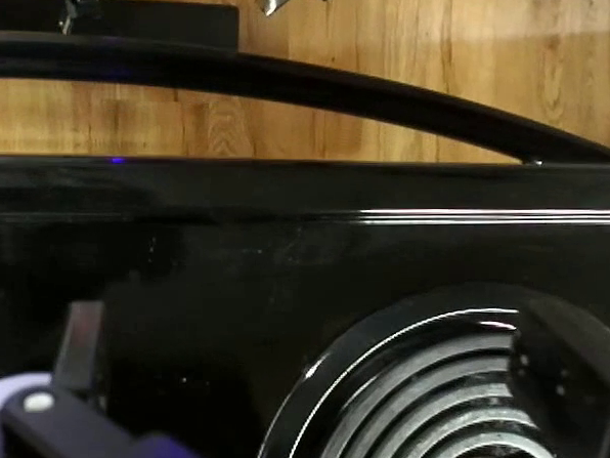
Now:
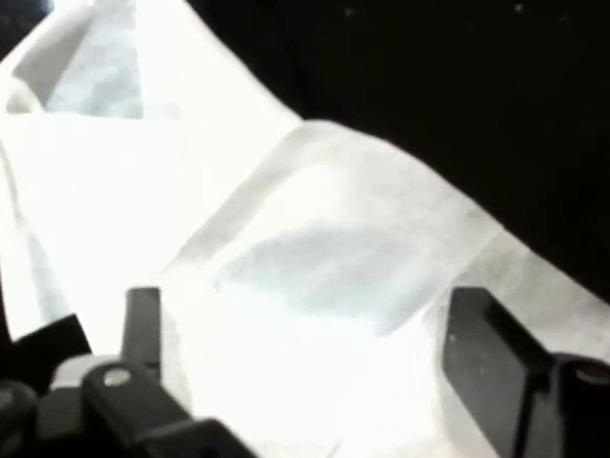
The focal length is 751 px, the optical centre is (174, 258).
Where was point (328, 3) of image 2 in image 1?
hidden
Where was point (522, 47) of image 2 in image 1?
[189, 394]
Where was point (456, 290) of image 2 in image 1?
out of view
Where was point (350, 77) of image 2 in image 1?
hidden
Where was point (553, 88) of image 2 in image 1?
[206, 414]
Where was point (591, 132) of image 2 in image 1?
[226, 434]
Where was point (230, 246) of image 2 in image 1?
out of view
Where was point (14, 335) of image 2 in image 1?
out of view
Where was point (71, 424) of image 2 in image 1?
on the gripper
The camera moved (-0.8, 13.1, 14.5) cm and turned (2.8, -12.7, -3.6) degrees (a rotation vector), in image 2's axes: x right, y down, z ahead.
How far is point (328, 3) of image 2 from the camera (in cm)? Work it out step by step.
Same point in image 1: hidden, so can't triangulate
Depth by eye ≈ 18.2 cm
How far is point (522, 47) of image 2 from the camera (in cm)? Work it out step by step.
Same point in image 1: (189, 394)
Lens distortion: small
With the camera's turn undone = (189, 394) rotated by (-2.8, 12.7, 3.6) degrees = (350, 443)
Disparity in y = 443 - 47 = 396 px
Pixels from centre = 443 - 258 = 185 px
Depth = (focal length × move down - pixels from centre × move ahead) / disparity = (751 × 13.1 - 185 × 14.5) / 396 = (9838.1 - 2682.5) / 396 = 7155.6 / 396 = 18.1 cm
